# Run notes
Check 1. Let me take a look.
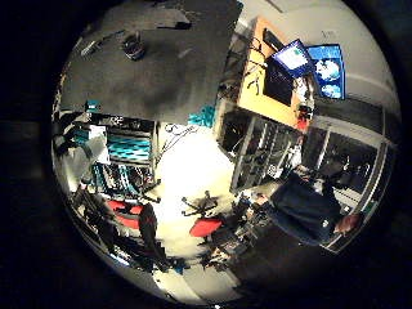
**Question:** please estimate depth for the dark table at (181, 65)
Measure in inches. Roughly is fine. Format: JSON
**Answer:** {"estimate_in": 13}

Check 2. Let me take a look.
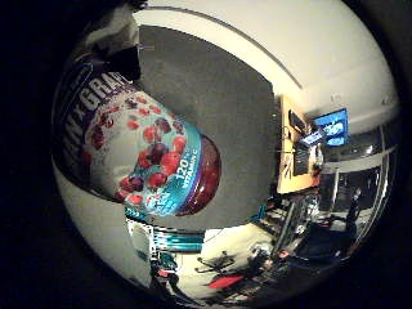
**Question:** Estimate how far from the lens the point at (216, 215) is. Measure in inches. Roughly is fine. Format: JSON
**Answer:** {"estimate_in": 11}

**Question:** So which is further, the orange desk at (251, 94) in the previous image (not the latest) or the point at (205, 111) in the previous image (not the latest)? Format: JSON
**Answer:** {"estimate": "orange desk at (251, 94) in the previous image (not the latest)"}

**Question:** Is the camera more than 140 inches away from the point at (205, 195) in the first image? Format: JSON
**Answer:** {"estimate": false}

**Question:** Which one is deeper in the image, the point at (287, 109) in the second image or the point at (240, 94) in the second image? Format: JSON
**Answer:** {"estimate": "point at (287, 109) in the second image"}

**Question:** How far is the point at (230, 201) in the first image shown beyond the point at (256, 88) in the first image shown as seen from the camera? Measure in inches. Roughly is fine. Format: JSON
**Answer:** {"estimate_in": 78}

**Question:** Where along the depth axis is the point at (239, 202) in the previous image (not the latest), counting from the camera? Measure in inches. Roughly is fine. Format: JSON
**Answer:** {"estimate_in": 134}

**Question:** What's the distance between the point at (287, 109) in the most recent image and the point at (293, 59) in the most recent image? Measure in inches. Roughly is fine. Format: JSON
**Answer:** {"estimate_in": 15}

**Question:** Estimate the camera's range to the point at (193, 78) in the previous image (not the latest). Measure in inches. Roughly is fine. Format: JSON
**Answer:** {"estimate_in": 14}

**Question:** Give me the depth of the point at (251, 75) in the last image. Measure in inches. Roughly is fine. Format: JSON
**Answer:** {"estimate_in": 23}

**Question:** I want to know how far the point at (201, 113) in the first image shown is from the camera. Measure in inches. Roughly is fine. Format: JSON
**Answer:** {"estimate_in": 16}

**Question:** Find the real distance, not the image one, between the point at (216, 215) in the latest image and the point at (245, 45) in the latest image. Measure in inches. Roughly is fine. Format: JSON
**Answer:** {"estimate_in": 35}

